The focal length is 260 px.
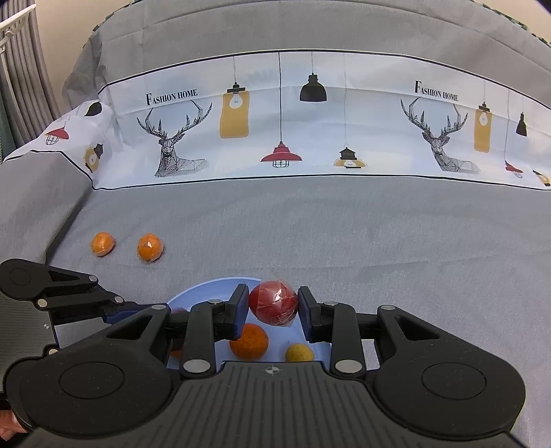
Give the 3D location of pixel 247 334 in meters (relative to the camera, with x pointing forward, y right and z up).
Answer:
(0.229, -0.025, -0.097)

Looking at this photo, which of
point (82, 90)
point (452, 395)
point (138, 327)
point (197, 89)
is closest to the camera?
point (452, 395)

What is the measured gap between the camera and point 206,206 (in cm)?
41.9

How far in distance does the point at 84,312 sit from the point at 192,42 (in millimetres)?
559

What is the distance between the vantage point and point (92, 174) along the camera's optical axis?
1.553 ft

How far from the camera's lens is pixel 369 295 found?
278mm

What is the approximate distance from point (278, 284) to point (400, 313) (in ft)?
0.223

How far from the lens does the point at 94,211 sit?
0.437 metres

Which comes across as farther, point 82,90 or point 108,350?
point 82,90

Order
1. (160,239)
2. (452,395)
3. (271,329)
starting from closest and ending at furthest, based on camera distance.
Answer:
(452,395) → (271,329) → (160,239)

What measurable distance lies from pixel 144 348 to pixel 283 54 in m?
0.563

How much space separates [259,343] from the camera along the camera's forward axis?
22.4 centimetres

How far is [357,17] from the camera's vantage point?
38.2 centimetres

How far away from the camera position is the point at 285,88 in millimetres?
478

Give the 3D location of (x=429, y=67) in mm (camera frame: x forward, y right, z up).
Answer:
(410, 348, 368)

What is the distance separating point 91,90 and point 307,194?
74.5 centimetres

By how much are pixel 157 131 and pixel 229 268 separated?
425 mm

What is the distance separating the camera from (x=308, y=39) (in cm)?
42.5

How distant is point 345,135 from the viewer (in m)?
0.506

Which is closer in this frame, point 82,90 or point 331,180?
point 331,180

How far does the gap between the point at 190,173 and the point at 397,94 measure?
1.573 ft

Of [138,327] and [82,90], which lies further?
[82,90]

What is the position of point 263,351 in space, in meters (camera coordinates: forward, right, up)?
(0.223, -0.010, -0.112)
